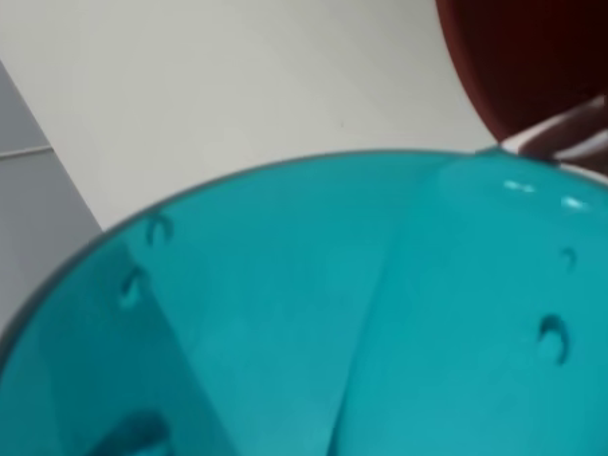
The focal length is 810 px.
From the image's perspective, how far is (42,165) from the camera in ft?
1.884

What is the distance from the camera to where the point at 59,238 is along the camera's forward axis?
552mm

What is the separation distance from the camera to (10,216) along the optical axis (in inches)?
21.45

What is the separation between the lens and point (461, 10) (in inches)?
4.83

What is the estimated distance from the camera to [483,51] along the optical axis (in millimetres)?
127

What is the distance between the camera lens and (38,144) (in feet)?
1.899
